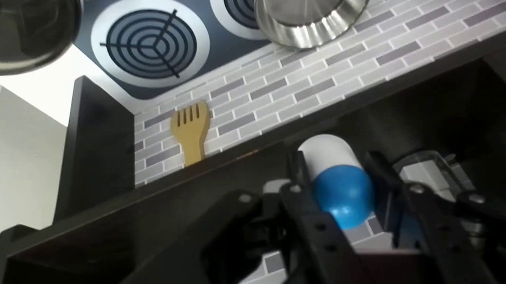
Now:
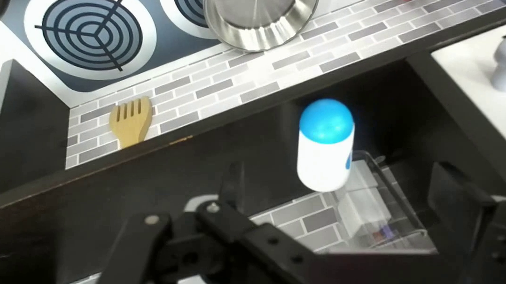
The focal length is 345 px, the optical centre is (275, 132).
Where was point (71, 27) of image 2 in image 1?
[132, 42]
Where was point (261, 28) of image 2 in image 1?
[312, 24]
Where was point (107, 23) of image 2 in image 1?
[164, 34]
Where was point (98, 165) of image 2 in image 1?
[171, 180]
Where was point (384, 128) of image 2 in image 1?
[454, 128]
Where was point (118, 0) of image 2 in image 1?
[173, 12]
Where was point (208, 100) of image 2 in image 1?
[263, 101]
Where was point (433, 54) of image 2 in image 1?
out of view
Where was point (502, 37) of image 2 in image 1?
out of view
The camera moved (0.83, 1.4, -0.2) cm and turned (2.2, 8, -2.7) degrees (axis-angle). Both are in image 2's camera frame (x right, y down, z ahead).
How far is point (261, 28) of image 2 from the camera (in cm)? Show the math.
In image 1: (312, 24)
Lens distortion: small
Without the rotation = (312, 24) rotated by (-2.2, -8, 2.7) degrees = (268, 40)
Parallax in y = 40 − 28 = 12 px
Pixels from centre = 40 − 132 = -92 px
Depth = (focal length × move down − pixels from centre × move ahead) / parallax = (345 × 1.4 − (-92) × (-0.2)) / 12 = (483 − 18.4) / 12 = 464.6 / 12 = 38.7 cm
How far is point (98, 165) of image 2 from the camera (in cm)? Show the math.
In image 1: (171, 180)
Lens distortion: small
Without the rotation = (171, 180) rotated by (-2.2, -8, 2.7) degrees = (112, 190)
Parallax in y = 190 − 165 = 25 px
Pixels from centre = 190 − 132 = 58 px
Depth = (focal length × move down − pixels from centre × move ahead) / parallax = (345 × 1.4 − 58 × (-0.2)) / 25 = (483 − (-11.6)) / 25 = 494.6 / 25 = 19.8 cm
